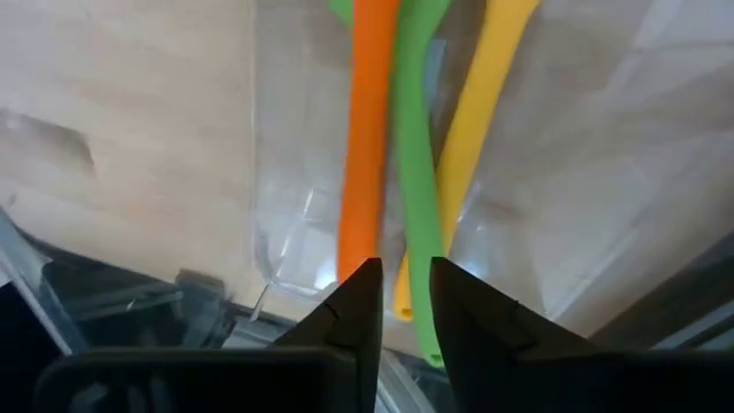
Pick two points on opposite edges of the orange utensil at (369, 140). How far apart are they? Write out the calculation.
True size ≈ 1.1 cm
Endpoints: (349, 139), (385, 142)
Size in pixels = √((385 - 349)² + (142 - 139)²) = 36 px
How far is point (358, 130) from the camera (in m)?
0.115
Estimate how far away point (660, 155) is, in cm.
11.8
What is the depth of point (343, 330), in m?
0.063
